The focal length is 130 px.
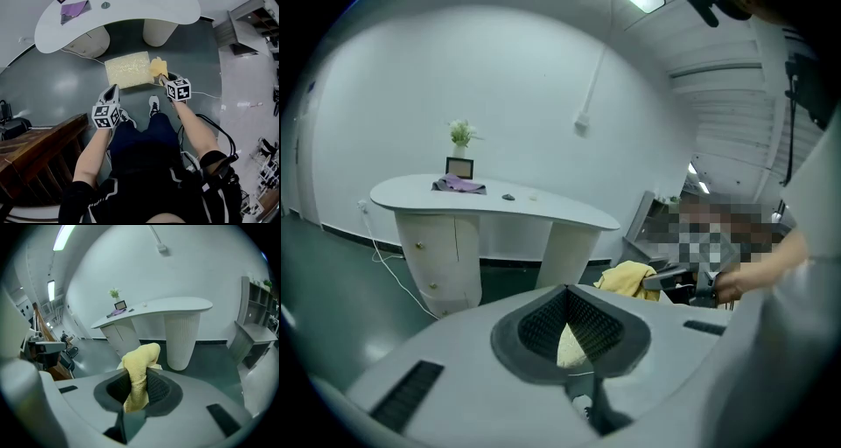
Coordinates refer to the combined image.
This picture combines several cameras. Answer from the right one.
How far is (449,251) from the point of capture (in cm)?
42.2

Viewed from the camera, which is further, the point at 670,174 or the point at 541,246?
the point at 670,174

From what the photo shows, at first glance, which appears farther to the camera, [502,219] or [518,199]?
[502,219]

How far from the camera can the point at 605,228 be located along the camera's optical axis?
1.849 ft

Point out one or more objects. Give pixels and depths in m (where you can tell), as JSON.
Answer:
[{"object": "seat", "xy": [572, 344]}, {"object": "cloth", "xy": [631, 278], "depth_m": 0.260}]

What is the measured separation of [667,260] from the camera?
4.739 feet

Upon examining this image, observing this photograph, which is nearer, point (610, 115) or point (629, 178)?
point (610, 115)

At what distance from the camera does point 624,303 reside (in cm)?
7.0

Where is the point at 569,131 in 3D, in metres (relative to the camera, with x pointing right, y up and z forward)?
(0.049, 0.664, 0.851)

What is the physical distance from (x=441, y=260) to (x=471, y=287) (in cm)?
28.2

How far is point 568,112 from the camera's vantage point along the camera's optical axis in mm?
785

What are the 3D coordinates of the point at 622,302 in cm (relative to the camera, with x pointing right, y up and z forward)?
(3.7, -5.1, 7.2)

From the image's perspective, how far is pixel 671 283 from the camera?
19.0cm

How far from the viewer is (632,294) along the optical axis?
0.249 metres

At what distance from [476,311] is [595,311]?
0.233 ft

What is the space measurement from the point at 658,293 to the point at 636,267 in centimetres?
7.3

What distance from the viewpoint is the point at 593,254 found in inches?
58.44

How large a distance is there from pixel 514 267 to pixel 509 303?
1224mm
